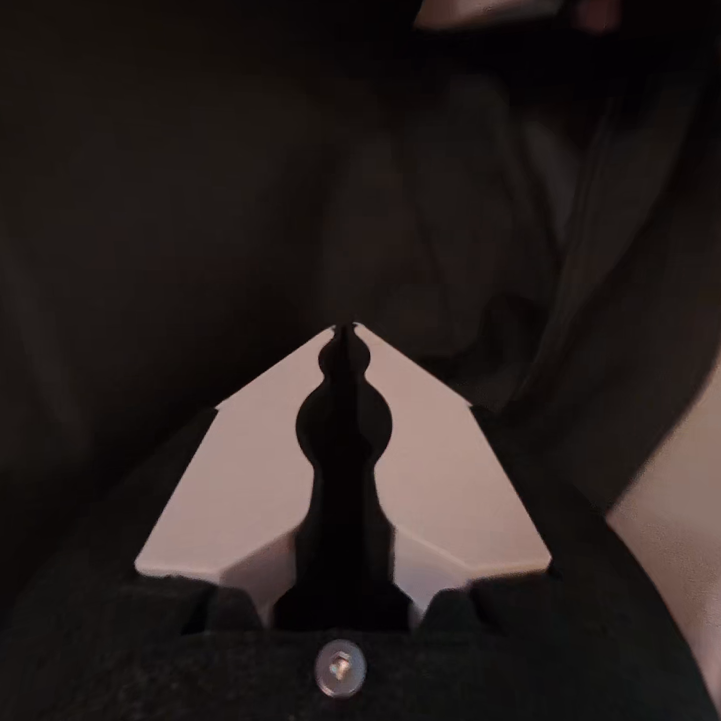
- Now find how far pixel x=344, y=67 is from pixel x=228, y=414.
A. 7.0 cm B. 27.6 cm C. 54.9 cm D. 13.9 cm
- D
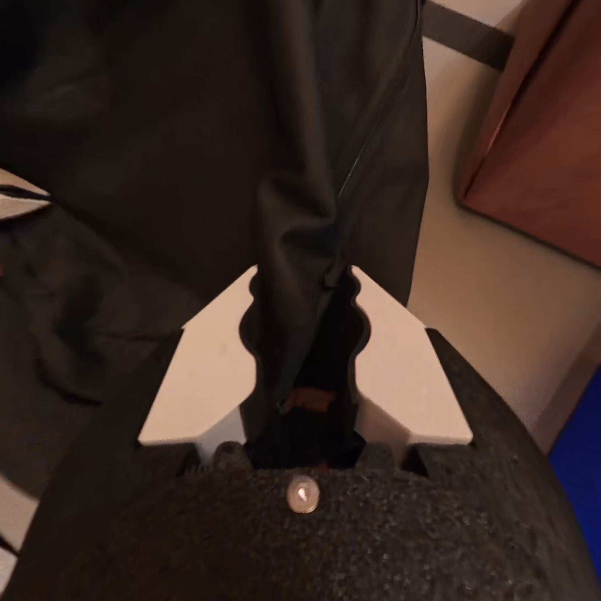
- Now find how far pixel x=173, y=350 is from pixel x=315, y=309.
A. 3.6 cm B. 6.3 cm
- B
